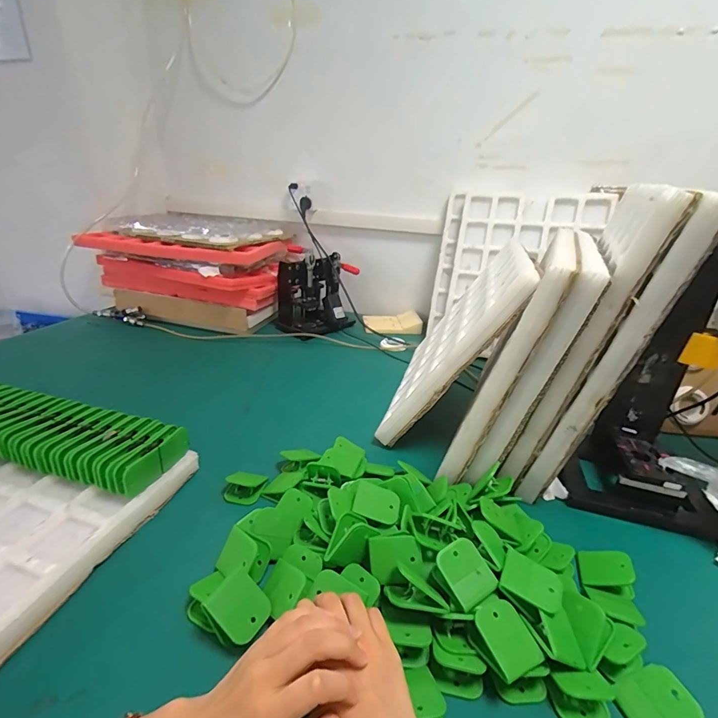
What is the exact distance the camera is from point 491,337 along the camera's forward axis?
55.1 centimetres

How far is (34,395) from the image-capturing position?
2.011ft

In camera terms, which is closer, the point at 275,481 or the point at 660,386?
the point at 275,481

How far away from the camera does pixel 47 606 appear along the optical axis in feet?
1.251

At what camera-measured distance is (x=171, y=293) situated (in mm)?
1078

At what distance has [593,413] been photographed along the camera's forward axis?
0.488 metres

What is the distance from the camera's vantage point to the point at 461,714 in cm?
33.9

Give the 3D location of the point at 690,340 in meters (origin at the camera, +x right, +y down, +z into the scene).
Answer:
(0.483, -0.026, 0.577)

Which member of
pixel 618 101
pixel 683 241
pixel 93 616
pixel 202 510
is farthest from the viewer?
pixel 618 101

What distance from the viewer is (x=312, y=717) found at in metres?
0.280

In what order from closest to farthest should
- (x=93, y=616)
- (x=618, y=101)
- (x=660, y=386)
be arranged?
(x=93, y=616) → (x=660, y=386) → (x=618, y=101)

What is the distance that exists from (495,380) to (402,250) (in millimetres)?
784

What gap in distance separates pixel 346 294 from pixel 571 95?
755mm

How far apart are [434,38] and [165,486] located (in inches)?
46.14

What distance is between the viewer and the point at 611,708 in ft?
1.136

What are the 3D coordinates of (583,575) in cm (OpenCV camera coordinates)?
(26.5, 25.5, 46.7)

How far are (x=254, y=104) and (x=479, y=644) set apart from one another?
1.325 metres

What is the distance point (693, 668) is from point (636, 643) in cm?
8.7

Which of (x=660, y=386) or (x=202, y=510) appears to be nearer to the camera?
(x=202, y=510)

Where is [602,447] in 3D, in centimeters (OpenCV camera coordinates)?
(39.9, 14.4, 64.9)

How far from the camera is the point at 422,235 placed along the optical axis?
3.835 ft

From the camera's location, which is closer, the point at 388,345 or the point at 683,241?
the point at 683,241

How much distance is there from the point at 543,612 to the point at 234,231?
1.024m
